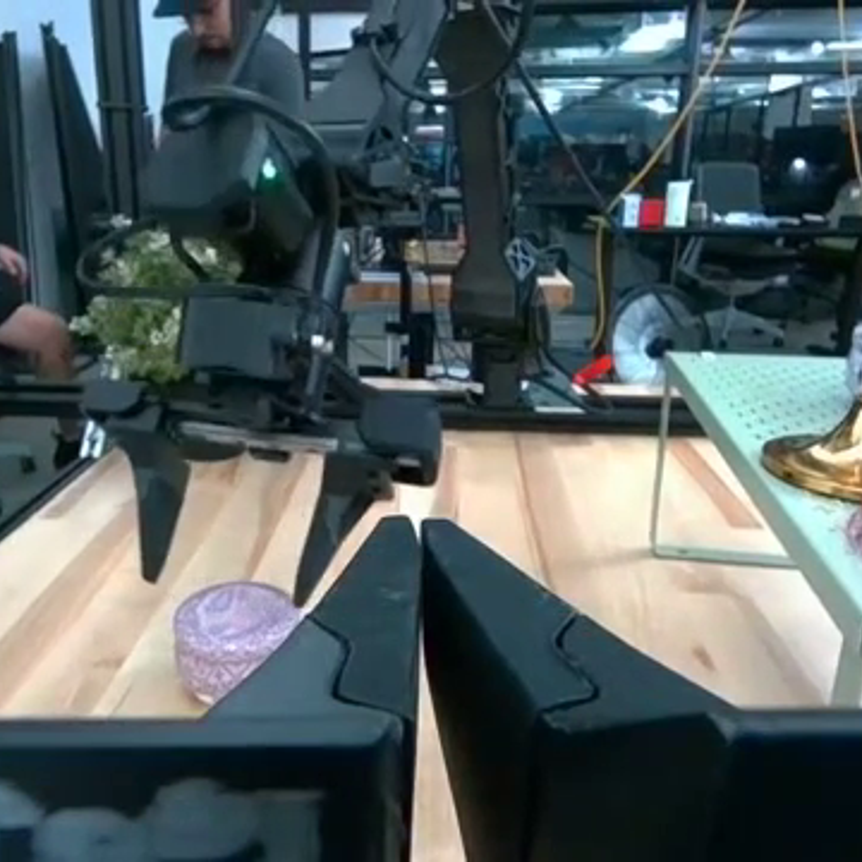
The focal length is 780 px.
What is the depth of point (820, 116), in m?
4.095
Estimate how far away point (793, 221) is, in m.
4.113
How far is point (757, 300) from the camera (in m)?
4.369
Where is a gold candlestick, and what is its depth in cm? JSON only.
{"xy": [832, 463], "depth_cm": 28.4}
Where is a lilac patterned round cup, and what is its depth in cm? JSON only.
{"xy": [235, 618], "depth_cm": 37.5}
